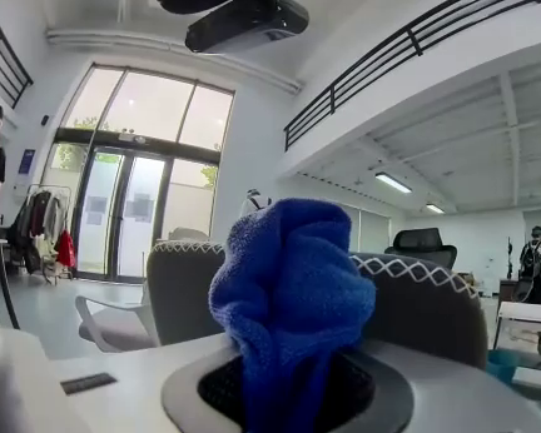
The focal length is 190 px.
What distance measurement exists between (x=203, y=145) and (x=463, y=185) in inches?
246.09

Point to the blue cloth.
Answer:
(288,292)

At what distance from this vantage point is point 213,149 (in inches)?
161.35

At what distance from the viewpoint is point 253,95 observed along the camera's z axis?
4.354 meters

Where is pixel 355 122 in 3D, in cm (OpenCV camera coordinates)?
(107.2, -127.0, 220.3)

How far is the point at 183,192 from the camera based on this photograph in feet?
12.433

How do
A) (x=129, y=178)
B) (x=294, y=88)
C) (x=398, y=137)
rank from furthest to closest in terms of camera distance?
1. (x=294, y=88)
2. (x=129, y=178)
3. (x=398, y=137)

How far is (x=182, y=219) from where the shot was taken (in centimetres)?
369.2

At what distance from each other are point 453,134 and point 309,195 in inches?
130.12

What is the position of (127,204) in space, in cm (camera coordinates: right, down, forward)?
(-280.3, -27.2, 331.5)

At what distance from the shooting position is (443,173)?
307.2 centimetres

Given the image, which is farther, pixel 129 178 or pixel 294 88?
pixel 294 88

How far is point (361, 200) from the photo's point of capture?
5.386 metres

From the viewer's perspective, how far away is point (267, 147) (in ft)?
14.201

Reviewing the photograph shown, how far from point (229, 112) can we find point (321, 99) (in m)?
2.137

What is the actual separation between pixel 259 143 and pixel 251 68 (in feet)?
6.504

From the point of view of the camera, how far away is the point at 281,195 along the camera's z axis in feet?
14.291

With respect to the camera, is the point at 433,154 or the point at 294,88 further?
the point at 294,88

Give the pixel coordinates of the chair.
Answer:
(428,303)
